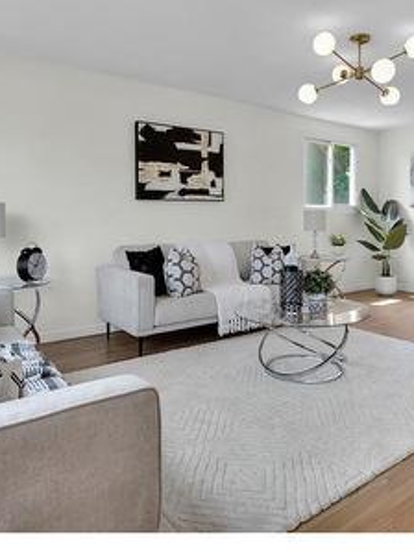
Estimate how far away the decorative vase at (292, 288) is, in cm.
304.5
